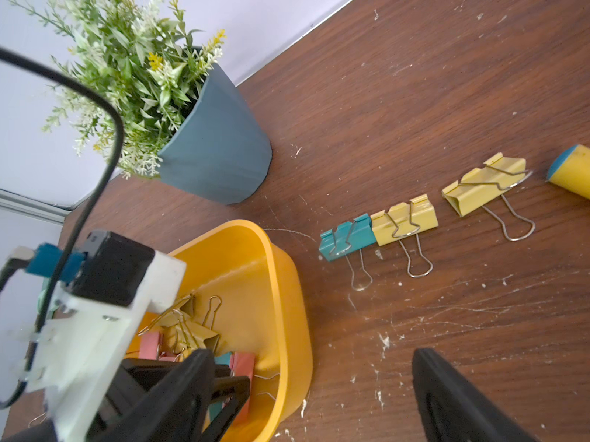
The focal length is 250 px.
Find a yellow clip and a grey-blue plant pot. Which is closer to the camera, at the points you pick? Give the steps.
Yellow clip: pixel (410, 218), depth ≈ 20.8 cm
Grey-blue plant pot: pixel (215, 157), depth ≈ 24.7 cm
Depths: 20.8 < 24.7
Closer: yellow clip
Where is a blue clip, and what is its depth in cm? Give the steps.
Pixel: (353, 235)
Opposite edges: (319, 249), (371, 227)
Size in pixels = √((371 − 319)² + (249 − 227)²) = 56 px
True size ≈ 5.1 cm
Distance from the camera = focal length × true size ÷ size in pixels = 250 × 5.1 ÷ 56 = 22.8 cm
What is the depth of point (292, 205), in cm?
29.2
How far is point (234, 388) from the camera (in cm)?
18.7
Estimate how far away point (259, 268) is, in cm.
27.9
